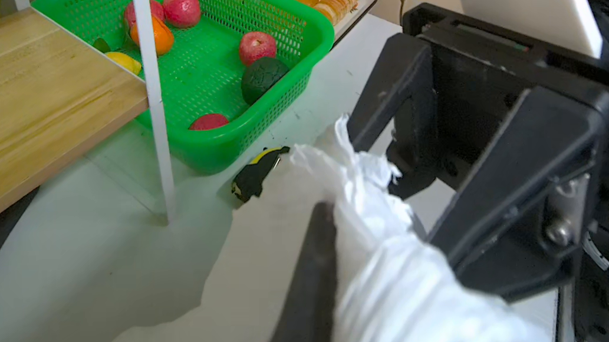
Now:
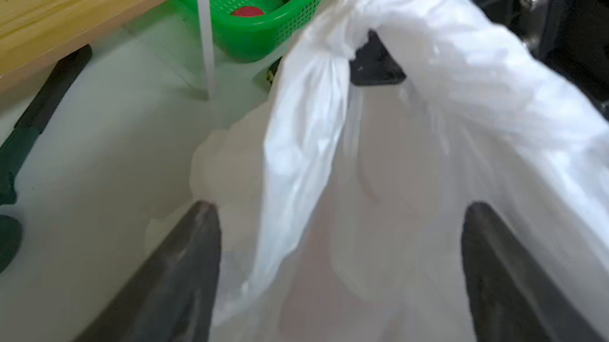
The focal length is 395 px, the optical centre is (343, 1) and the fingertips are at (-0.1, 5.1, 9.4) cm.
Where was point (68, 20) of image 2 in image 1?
[9, 168]
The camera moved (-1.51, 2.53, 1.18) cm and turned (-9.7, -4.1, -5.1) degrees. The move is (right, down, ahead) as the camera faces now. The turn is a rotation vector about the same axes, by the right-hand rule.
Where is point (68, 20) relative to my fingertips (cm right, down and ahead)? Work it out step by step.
Same point in image 1: (9, 168)
Lens distortion: small, but non-square pixels can throw off triangulation
Estimated depth ≈ 27.7 cm
Right of the camera = (x - centre x) · depth / focal length = (68 - 343) · 27.7 / 395 = -19.3 cm
Down from the camera = (y - centre y) · depth / focal length = (20 - 1) · 27.7 / 395 = 1.3 cm
Offset = (right, down, depth) - fingertips = (-19.3, 1.3, 27.7) - (-0.1, 5.1, 9.4) = (-19.2, -3.8, 18.3) cm
Between the fingers? no
